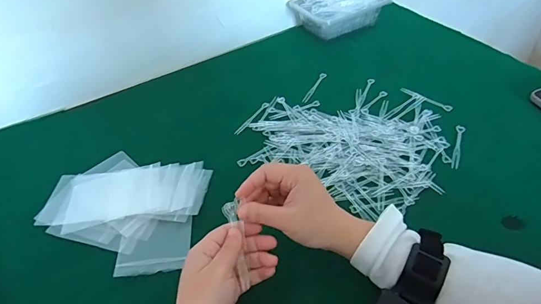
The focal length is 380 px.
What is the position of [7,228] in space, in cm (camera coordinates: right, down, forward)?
(-32.7, 9.4, 49.5)

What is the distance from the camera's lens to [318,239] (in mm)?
379

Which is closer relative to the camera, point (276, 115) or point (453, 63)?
point (276, 115)

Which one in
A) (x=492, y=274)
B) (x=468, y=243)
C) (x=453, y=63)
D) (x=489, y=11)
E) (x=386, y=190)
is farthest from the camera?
(x=489, y=11)

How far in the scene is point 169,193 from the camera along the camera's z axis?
491 millimetres

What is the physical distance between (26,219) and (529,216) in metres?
0.614

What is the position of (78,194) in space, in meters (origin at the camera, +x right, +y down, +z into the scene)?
(-0.254, 0.055, 0.521)

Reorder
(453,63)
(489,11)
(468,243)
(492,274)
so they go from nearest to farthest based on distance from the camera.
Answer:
(492,274) → (468,243) → (453,63) → (489,11)

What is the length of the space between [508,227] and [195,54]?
59.0 cm

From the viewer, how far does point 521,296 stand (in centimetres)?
33.2

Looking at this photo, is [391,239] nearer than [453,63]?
Yes

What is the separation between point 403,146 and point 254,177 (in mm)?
242

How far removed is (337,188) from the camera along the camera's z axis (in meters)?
0.490

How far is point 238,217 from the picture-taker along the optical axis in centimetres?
39.4

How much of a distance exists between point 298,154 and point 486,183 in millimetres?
244

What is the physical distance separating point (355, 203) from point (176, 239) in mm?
222

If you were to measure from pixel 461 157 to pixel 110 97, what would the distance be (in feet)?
1.876

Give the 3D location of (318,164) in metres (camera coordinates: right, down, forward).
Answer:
(0.065, 0.017, 0.519)

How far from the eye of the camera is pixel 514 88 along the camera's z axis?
1.945 feet

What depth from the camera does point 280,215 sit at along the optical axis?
0.382m

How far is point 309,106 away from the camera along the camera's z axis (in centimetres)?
61.2

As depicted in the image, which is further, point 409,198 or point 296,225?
point 409,198

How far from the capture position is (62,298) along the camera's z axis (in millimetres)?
424
